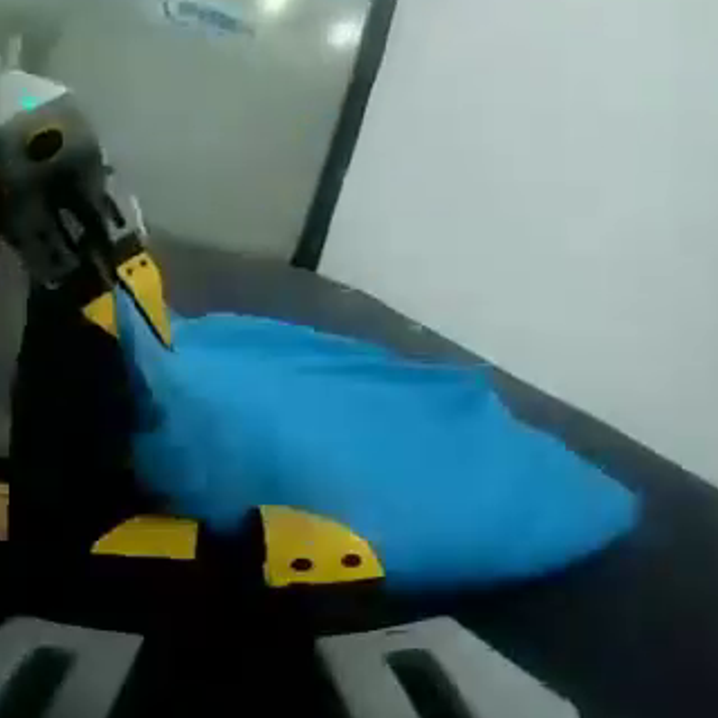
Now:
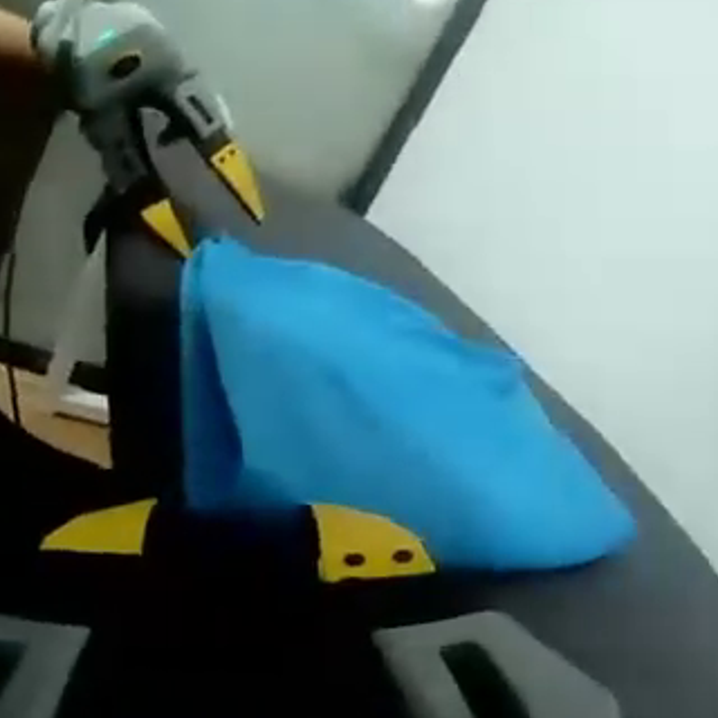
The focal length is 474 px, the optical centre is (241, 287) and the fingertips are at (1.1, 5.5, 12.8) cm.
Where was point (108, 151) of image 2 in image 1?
[32, 244]
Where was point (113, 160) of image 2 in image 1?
[38, 253]
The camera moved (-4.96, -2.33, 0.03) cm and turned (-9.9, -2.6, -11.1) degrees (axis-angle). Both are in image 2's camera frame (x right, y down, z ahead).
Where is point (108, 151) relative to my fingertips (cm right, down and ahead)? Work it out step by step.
In image 1: (32, 244)
Lens distortion: too large to triangulate
Estimated depth ≈ 31.0 cm
Right of the camera ≈ -9.2 cm
Down from the camera ≈ -9.5 cm
Offset = (right, down, depth) - fingertips = (-9.2, -9.5, 31.0) - (1.1, 5.5, 12.8) = (-10.3, -15.0, 18.2) cm
Would closing now pinch that exact spot? no
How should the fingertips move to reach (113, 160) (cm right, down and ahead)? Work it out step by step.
In image 1: (38, 253)
Lens distortion: too large to triangulate
Estimated depth ≈ 31.0 cm
Right of the camera ≈ -8.8 cm
Down from the camera ≈ -8.8 cm
Offset = (right, down, depth) - fingertips = (-8.8, -8.8, 31.0) - (1.1, 5.5, 12.8) = (-9.9, -14.3, 18.2) cm
Would closing now pinch that exact spot? no
